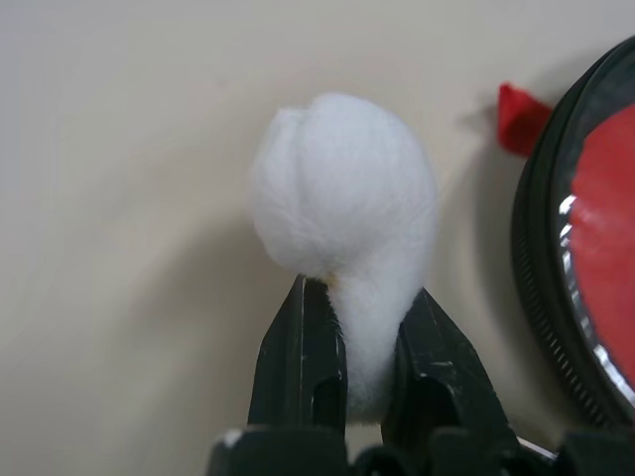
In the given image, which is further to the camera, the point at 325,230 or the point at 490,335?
the point at 490,335

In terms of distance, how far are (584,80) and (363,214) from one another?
106 mm

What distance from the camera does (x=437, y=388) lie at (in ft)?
0.200

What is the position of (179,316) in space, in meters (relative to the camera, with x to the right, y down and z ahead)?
(-0.042, 0.023, 0.117)

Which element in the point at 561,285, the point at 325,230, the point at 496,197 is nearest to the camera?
the point at 325,230

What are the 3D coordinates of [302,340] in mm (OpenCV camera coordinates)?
(-2, 17, 65)

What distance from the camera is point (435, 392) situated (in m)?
0.061

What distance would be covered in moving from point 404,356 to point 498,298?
0.209 feet

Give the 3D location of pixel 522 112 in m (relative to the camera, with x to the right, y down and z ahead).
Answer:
(0.073, -0.046, 0.138)

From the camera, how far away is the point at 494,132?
0.461ft

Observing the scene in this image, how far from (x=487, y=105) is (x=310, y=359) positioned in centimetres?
12.8

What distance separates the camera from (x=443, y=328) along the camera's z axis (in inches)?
2.75

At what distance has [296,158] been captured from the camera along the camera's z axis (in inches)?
2.58

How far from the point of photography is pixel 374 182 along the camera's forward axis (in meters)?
0.065

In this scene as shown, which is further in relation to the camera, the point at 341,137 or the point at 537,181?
the point at 537,181

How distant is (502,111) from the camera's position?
140 millimetres

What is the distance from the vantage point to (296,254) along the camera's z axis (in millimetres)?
68

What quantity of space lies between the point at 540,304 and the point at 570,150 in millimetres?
47

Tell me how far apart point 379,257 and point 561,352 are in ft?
0.206

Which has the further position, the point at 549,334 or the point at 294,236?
the point at 549,334

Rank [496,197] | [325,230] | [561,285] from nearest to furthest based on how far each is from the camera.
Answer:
[325,230]
[561,285]
[496,197]

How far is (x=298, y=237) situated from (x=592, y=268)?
8.5 centimetres

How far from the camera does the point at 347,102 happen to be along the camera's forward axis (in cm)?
7.1
